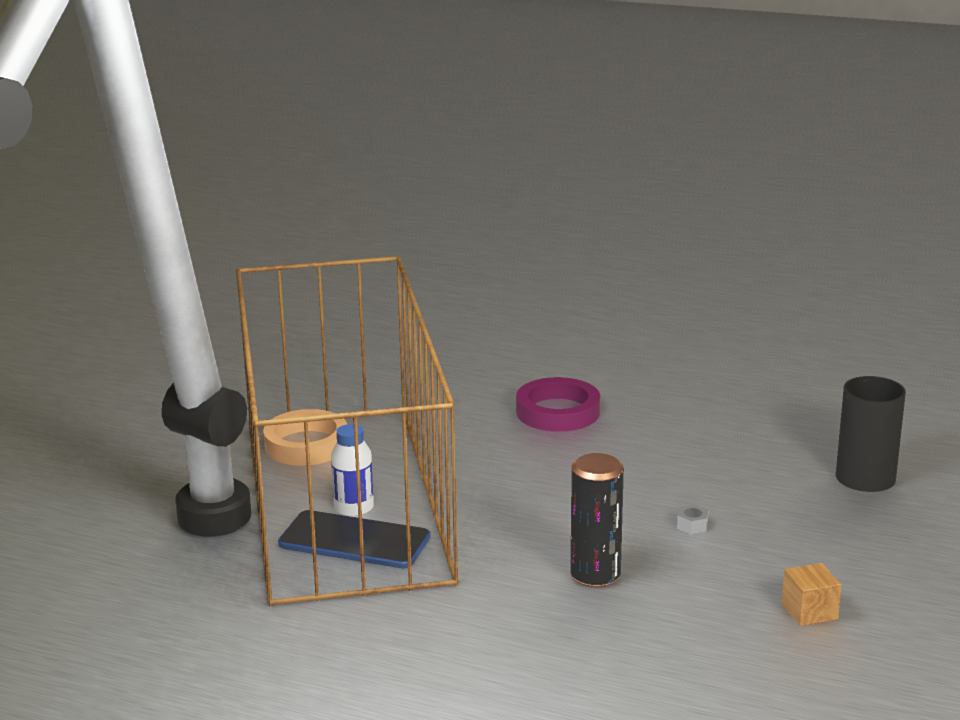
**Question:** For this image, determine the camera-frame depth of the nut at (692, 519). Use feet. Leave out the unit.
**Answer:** 5.7

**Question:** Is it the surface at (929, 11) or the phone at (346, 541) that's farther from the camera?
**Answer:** surface at (929, 11)

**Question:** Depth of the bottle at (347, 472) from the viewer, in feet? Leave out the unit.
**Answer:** 5.8

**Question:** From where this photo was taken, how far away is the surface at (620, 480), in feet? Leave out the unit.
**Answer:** 5.3

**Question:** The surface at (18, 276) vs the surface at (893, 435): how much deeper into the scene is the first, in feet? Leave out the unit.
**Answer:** 2.2

